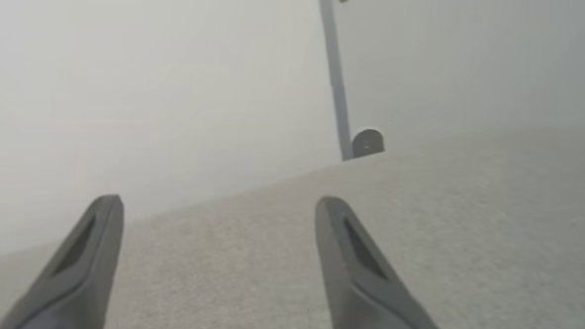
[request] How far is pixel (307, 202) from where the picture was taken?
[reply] 37.5 cm
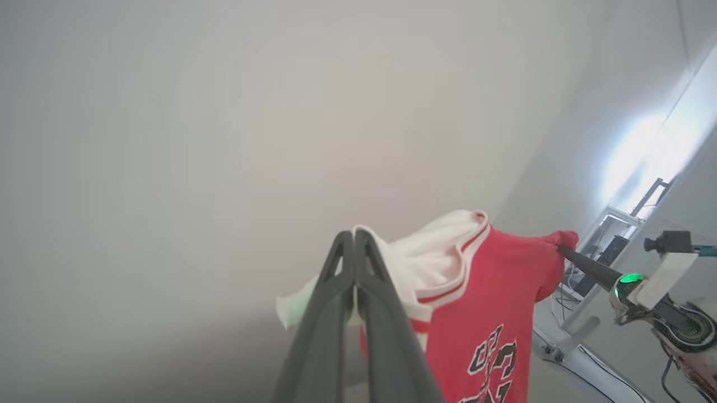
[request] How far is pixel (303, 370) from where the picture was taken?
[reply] 5.4 cm
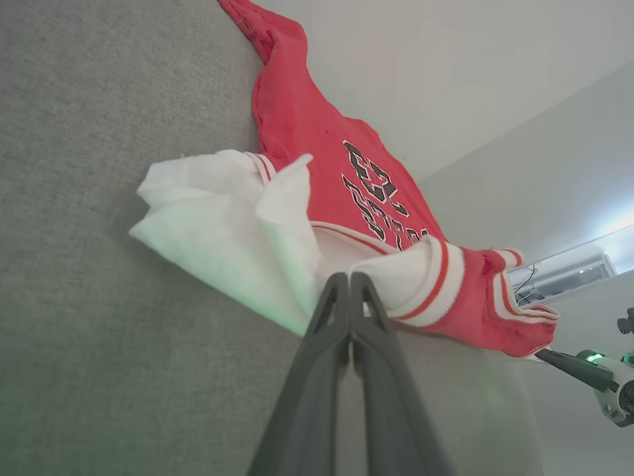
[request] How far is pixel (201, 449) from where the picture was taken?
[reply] 13.6 cm
